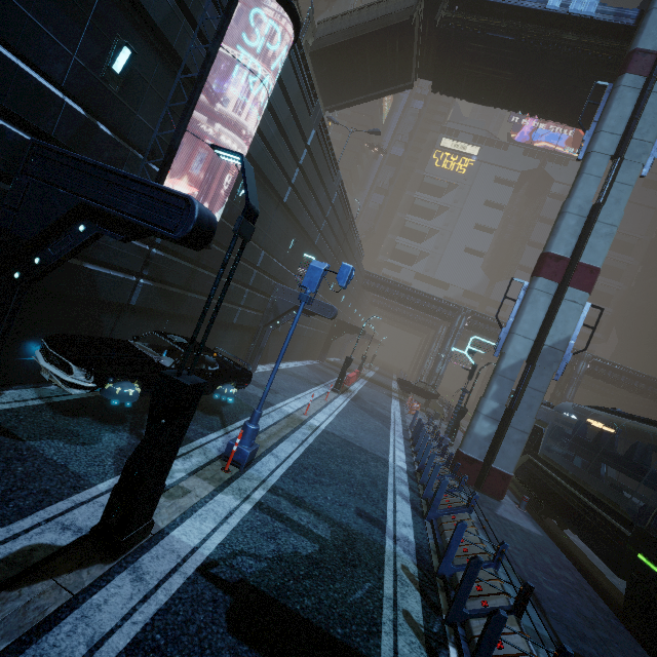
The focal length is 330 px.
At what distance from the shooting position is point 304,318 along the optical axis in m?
24.9

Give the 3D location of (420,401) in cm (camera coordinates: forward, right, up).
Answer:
(3628, 1015, -811)

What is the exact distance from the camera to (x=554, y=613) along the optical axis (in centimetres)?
726

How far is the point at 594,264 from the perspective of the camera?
43.2 feet

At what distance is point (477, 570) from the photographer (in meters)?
5.52

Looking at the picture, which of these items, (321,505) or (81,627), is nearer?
(81,627)

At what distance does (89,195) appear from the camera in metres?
5.34

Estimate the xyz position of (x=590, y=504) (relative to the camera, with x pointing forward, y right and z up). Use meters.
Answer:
(10.53, 8.41, -5.64)

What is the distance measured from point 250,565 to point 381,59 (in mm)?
24409

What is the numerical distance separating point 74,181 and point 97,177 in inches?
17.4

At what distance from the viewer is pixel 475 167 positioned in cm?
7919

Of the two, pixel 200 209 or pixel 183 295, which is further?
pixel 183 295

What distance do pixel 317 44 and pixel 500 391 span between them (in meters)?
20.3

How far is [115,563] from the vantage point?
4273 mm

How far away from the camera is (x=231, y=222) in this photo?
12289 mm

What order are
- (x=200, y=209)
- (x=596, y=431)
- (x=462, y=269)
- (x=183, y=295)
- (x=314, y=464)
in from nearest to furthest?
(x=200, y=209), (x=314, y=464), (x=183, y=295), (x=596, y=431), (x=462, y=269)

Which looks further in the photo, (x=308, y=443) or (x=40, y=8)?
(x=308, y=443)

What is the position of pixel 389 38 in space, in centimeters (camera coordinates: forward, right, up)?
(1805, 336, 1593)

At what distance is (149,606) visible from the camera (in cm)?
395

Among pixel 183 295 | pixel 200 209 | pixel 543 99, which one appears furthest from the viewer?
pixel 543 99

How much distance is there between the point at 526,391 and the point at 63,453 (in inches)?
584

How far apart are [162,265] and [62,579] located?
7.72 m

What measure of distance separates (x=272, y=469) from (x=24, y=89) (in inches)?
347
